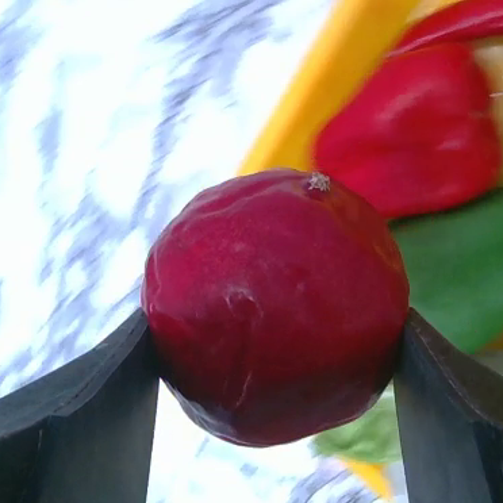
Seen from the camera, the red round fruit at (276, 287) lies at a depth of 11 centimeters.
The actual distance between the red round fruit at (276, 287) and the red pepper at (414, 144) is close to 13 centimeters.
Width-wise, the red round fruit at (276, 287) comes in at 6 centimeters.
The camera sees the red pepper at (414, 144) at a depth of 22 centimeters.
